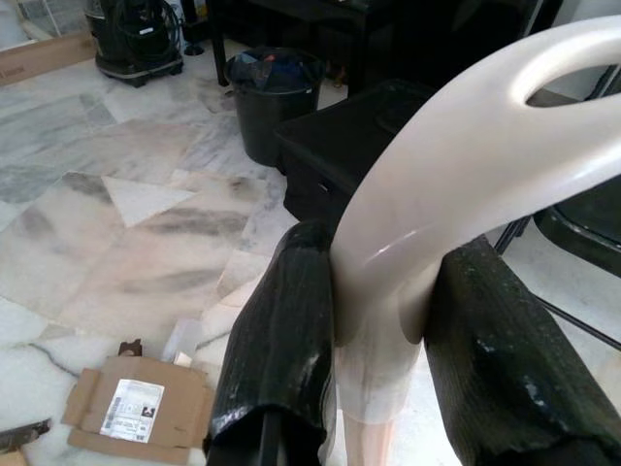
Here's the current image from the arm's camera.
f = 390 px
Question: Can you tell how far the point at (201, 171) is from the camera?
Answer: I'd say 48.4 inches.

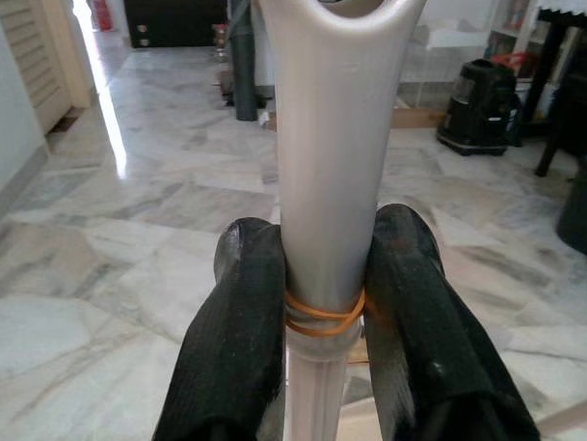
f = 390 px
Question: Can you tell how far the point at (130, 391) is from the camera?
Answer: I'd say 34.9 inches.

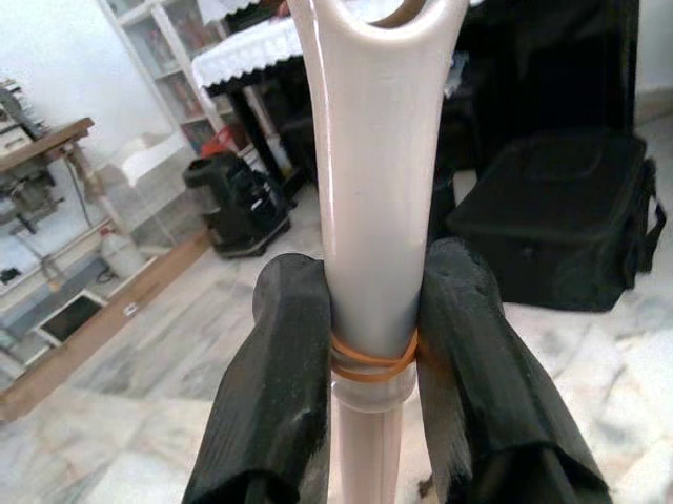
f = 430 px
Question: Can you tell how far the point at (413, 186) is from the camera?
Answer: I'd say 3.0 inches.

